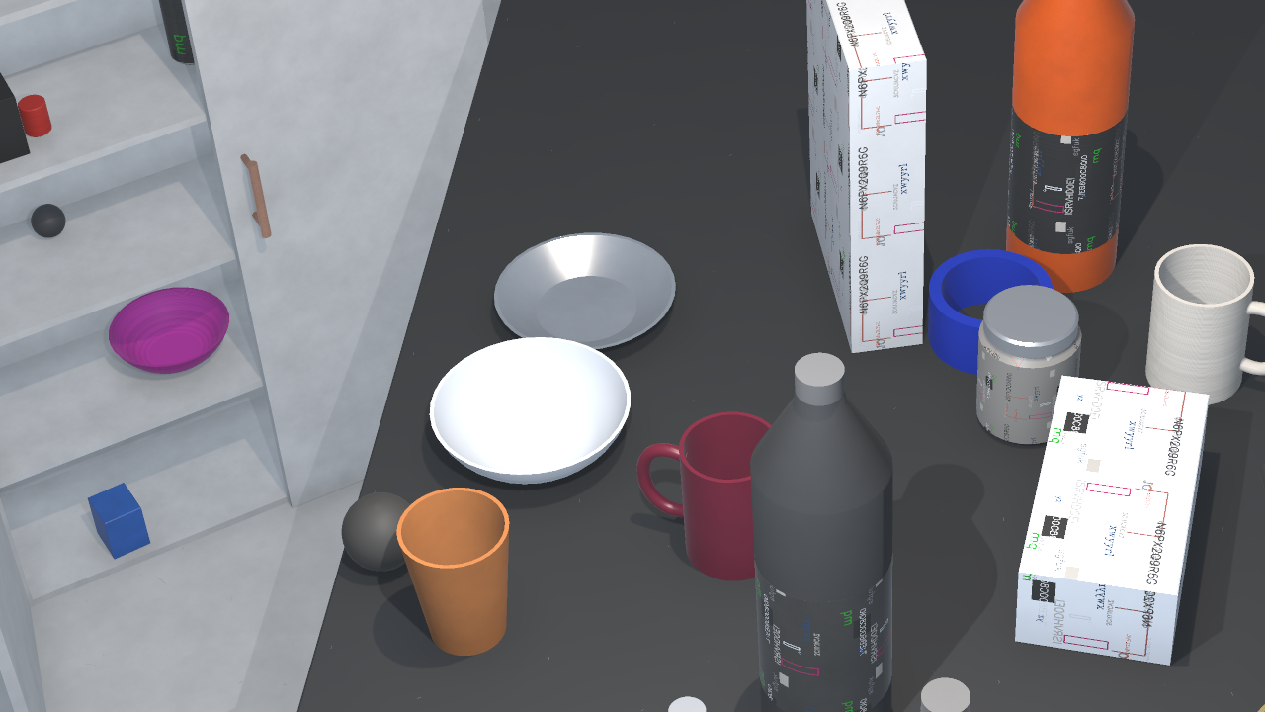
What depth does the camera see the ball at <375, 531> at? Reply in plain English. The estimated depth of the ball at <375, 531> from the camera is 6.0 feet.
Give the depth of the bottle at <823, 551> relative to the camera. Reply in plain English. The camera sees the bottle at <823, 551> at a depth of 5.2 feet.
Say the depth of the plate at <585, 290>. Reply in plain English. The camera depth at the plate at <585, 290> is 6.9 feet.
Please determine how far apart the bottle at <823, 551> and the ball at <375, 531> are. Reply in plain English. As the crow flies, the bottle at <823, 551> to the ball at <375, 531> is 1.3 feet.
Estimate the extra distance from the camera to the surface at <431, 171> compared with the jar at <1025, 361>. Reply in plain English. The surface at <431, 171> is farther from the camera than the jar at <1025, 361> by 3.8 feet.
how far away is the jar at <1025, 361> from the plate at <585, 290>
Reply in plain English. The segment joining the plate at <585, 290> and the jar at <1025, 361> has a length of 1.3 feet.
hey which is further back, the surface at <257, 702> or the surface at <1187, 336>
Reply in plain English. Between the surface at <257, 702> and the surface at <1187, 336>, the greater distance from the camera belongs to the surface at <257, 702>.
